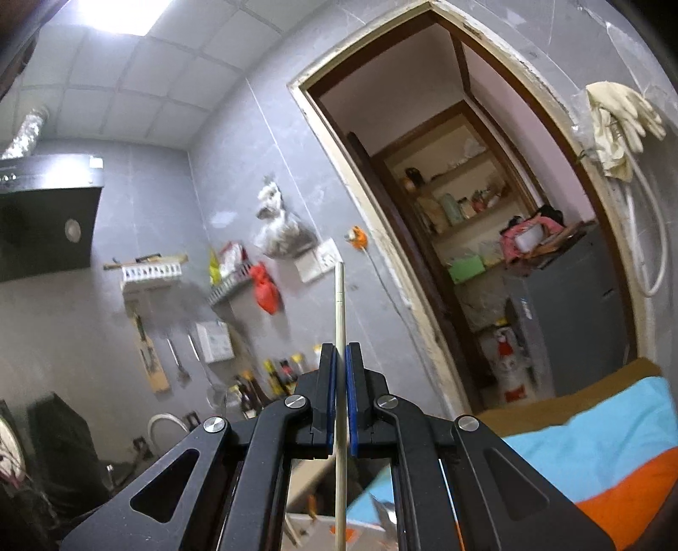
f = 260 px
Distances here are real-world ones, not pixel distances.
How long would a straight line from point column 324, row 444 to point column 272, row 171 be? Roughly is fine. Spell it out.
One hundred two centimetres
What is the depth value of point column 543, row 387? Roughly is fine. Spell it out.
Ninety-eight centimetres
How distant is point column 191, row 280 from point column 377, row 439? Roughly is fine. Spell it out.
One hundred seventeen centimetres
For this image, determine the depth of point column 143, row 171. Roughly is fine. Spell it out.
Ninety-eight centimetres
